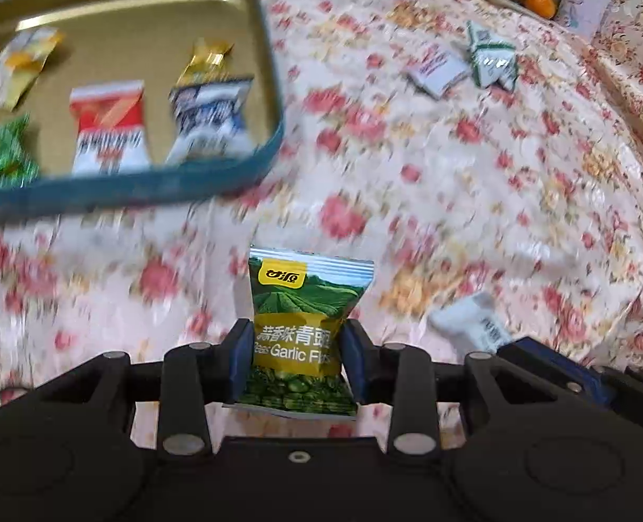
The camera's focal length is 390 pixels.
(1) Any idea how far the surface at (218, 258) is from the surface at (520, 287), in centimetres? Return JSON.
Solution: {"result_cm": 19.3}
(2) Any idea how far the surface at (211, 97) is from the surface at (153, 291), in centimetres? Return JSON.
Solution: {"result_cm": 11.2}
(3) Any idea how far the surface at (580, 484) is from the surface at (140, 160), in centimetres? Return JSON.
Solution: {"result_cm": 22.2}
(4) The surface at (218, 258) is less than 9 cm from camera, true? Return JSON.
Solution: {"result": false}
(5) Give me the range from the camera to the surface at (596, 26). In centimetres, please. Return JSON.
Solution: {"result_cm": 36.4}
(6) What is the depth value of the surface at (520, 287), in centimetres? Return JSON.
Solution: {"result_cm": 23.9}
